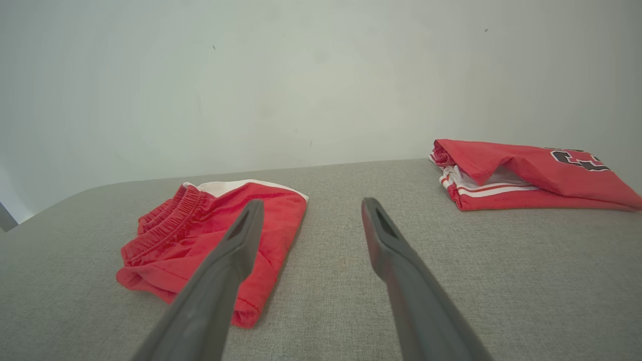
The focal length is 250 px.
**what is distance of the spot at pixel (287, 289) to the camera
(Unit: cm) Leave out the unit.**
22.1

**Please verify whether the lens is less than 50 centimeters from the spot at pixel (578, 215). Reply YES or NO.**
YES

**What's the distance from my viewpoint to the spot at pixel (317, 53) in cm? Leave out the unit.**
54.5

**Depth-wise, which is further back, the spot at pixel (104, 213) or the spot at pixel (383, 243)?**
spot at pixel (104, 213)

**Report the depth value at the spot at pixel (217, 22). (Unit: cm) Leave out the unit.**
53.8

**Report the depth value at the spot at pixel (374, 153). (Unit: cm) Leave out the unit.**
63.6

**Based on this photo, what's the distance between the spot at pixel (383, 243) and the spot at pixel (217, 22) in cm? Leave out the unit.**
65.5

**If you stretched a string from the spot at pixel (287, 289) straight to the spot at pixel (317, 53), how long would it be in cm? Leave out the unit.**
51.6

